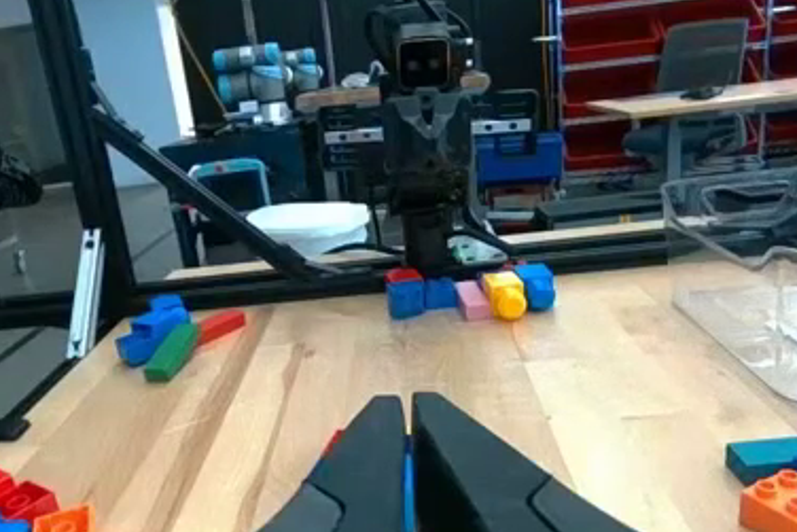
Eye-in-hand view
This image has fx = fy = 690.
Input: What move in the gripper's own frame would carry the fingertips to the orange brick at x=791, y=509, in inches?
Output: Right 8.0 in, down 5.9 in and forward 6.7 in
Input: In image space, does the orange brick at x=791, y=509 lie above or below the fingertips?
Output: Below
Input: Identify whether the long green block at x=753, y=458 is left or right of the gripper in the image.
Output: Right
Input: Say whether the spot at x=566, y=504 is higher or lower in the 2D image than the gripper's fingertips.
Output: Lower
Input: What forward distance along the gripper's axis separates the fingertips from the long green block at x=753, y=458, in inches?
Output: Approximately 8.9 in
